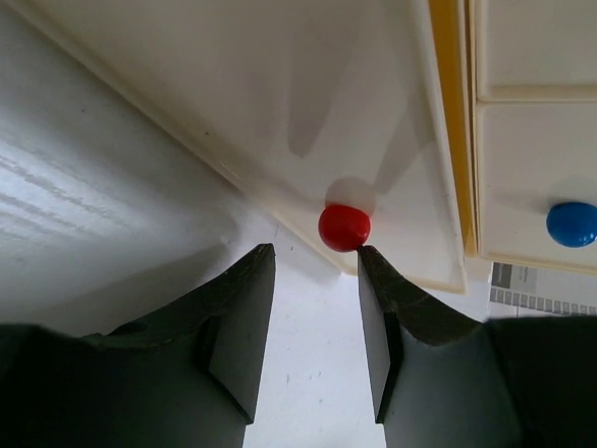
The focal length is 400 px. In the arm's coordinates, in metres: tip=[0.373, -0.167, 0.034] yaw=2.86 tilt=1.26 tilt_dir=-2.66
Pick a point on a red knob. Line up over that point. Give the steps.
Red knob: pixel (344, 226)
Where the gripper would land: (313, 252)
Gap right in the picture ≈ 0.001 m
Gap up in the picture ≈ 0.011 m
Picture right, in the arm's axes = (cos(yaw), sin(yaw)) = (cos(2.86), sin(2.86)) = (-0.961, 0.278)
Picture up, in the arm's axes = (-sin(yaw), cos(yaw)) = (-0.278, -0.961)
Move = gap right × picture right + gap up × picture up = 0.001 × (-0.961, 0.278) + 0.011 × (-0.278, -0.961) = (-0.004, -0.010) m
Goal = tip + move = (0.373, -0.167) + (-0.004, -0.010) = (0.369, -0.177) m
Distance to move = √((-0.004)² + (-0.010)²) = 0.011 m
Already lined up (within 0.02 m)? 0.011 < 0.02, so yes
